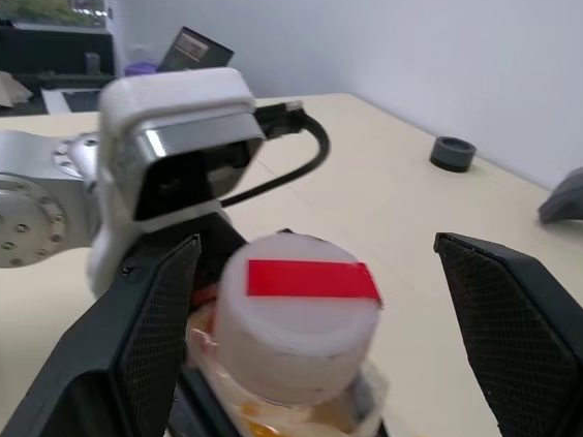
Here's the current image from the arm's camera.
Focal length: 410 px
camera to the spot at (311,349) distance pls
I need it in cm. Depth: 9.2 centimetres.
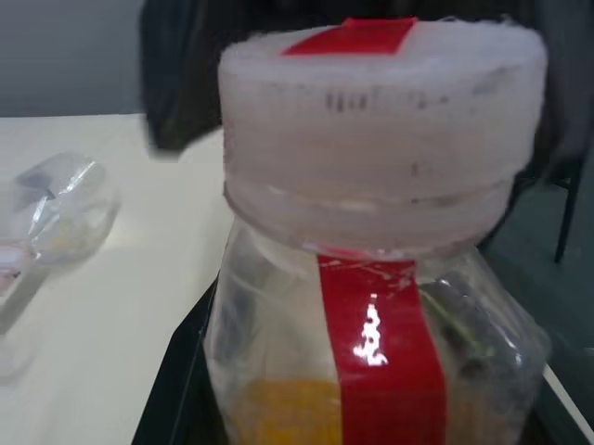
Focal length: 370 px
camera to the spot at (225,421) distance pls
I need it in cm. Depth: 6.0 centimetres.
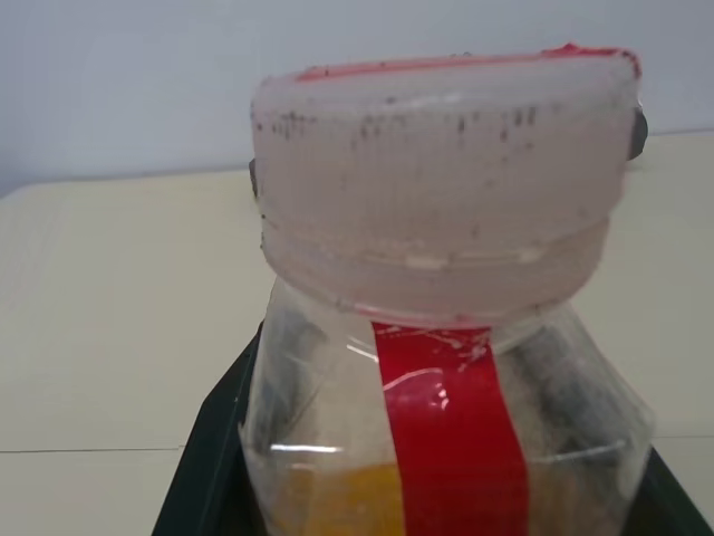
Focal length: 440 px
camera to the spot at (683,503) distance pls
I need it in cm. Depth: 6.3 centimetres.
